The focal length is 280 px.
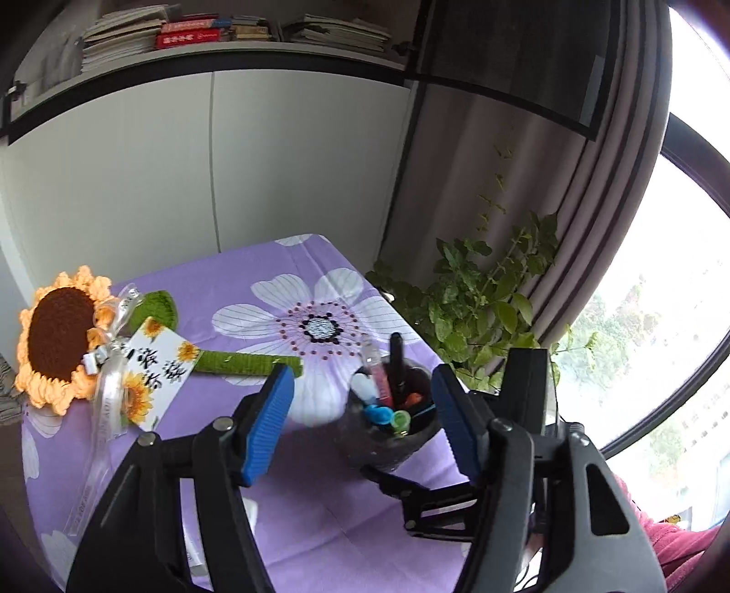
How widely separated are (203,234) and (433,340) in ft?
1.923

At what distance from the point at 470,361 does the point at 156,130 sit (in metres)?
0.860

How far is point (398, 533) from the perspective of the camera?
0.580 feet

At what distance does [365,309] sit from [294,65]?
0.537 meters

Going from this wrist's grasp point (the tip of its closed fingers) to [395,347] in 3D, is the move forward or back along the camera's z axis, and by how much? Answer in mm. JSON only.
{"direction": "forward", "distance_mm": 49}

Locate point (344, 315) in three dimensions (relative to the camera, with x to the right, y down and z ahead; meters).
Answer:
(-0.029, 0.022, 0.364)

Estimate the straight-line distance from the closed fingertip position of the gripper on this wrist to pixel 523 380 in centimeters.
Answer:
8.9

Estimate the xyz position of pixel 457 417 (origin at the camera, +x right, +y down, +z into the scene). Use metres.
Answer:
(0.030, 0.040, 0.084)

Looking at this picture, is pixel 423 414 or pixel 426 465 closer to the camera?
pixel 423 414

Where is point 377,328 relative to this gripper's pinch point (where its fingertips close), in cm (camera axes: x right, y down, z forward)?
(1.4, 0.3, 22.7)

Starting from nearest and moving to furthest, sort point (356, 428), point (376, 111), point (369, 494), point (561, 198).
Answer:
1. point (356, 428)
2. point (369, 494)
3. point (561, 198)
4. point (376, 111)

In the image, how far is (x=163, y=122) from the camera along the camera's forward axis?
1.121 feet

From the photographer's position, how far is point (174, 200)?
1.521ft

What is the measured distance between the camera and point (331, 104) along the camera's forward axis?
0.533m

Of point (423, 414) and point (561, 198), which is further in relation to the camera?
point (561, 198)

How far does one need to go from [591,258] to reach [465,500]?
59.4cm

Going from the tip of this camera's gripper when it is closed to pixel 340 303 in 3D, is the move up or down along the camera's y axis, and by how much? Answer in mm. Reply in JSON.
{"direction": "up", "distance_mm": 28}

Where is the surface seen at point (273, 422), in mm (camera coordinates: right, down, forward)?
(-34, 45, 91)

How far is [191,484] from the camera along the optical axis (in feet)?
0.560

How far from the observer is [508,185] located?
0.567 m

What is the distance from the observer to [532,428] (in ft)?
0.340

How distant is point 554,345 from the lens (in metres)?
0.507

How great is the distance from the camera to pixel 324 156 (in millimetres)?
625

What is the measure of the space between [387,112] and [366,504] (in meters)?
0.801

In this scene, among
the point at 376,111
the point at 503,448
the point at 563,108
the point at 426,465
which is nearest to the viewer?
the point at 503,448

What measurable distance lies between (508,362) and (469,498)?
0.101 metres

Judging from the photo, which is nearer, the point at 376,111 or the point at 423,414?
the point at 423,414
